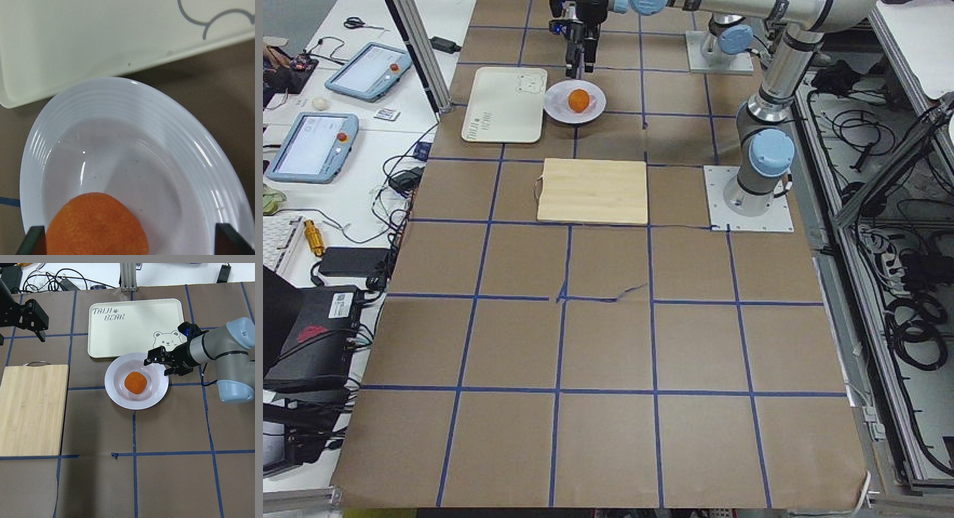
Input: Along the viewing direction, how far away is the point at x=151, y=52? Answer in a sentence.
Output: The point at x=151, y=52 lies at roughly 0.213 m from the camera.
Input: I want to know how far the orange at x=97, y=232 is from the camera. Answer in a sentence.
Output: The z-distance from the camera to the orange at x=97, y=232 is 0.183 m.
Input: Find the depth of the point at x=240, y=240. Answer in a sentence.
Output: In camera coordinates, the point at x=240, y=240 has a depth of 0.127 m.
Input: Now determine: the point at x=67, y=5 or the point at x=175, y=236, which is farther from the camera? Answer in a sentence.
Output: Between the point at x=67, y=5 and the point at x=175, y=236, the object deeper in the scene is the point at x=67, y=5.
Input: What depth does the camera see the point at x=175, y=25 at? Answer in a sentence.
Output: The image puts the point at x=175, y=25 at a depth of 0.200 m.
